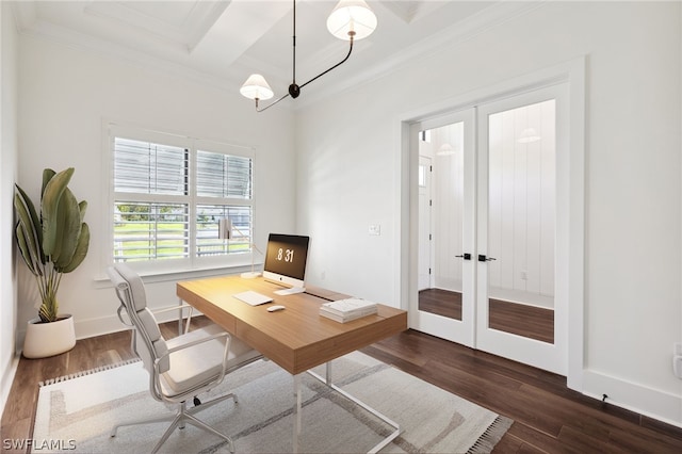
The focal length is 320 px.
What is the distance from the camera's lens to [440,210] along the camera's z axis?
3.39 metres

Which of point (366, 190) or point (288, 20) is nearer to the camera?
point (288, 20)

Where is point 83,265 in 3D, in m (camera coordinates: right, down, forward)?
(-2.67, 0.40, 3.28)

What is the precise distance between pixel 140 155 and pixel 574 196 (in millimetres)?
4281

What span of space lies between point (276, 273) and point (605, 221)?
2.44 metres

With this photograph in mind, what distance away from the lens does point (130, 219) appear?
3561mm

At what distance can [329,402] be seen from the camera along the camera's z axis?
216 centimetres

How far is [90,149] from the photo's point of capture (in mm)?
3295

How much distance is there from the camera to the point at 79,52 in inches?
127

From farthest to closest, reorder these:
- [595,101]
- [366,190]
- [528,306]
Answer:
[366,190] > [528,306] > [595,101]

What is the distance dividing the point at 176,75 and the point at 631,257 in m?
4.75

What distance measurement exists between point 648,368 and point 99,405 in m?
3.66

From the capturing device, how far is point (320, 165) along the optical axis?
15.1 feet

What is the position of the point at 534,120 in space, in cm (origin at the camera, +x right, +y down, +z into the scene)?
(165, -91, 270)

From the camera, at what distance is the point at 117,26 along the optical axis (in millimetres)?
3090

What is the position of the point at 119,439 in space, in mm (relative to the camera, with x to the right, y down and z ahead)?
(-1255, 1207, 1793)

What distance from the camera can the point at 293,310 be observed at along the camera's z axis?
6.22 ft

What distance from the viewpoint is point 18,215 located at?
8.91ft

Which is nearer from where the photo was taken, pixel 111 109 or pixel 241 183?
pixel 111 109

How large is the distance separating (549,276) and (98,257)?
4380mm

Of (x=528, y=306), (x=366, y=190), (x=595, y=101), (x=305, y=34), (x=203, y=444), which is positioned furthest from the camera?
(x=366, y=190)

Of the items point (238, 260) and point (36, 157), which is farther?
point (238, 260)

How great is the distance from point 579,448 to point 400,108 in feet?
10.5
